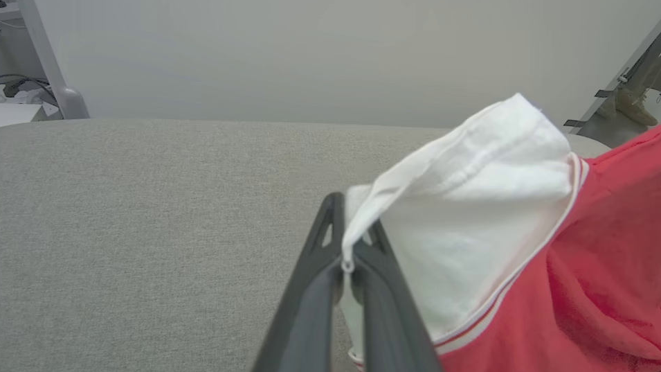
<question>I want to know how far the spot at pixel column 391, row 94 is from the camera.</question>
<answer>74.7 cm.</answer>
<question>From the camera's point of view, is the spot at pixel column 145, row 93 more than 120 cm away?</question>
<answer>No.</answer>
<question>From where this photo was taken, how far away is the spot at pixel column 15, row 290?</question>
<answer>27.7 cm.</answer>
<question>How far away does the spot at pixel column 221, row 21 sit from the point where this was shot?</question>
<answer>59.6 cm.</answer>
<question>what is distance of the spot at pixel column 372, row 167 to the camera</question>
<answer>46.0 cm.</answer>
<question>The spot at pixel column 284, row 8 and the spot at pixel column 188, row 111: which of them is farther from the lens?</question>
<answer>The spot at pixel column 188, row 111.</answer>
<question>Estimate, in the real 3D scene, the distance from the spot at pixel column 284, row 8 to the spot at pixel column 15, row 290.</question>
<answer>54.4 cm.</answer>
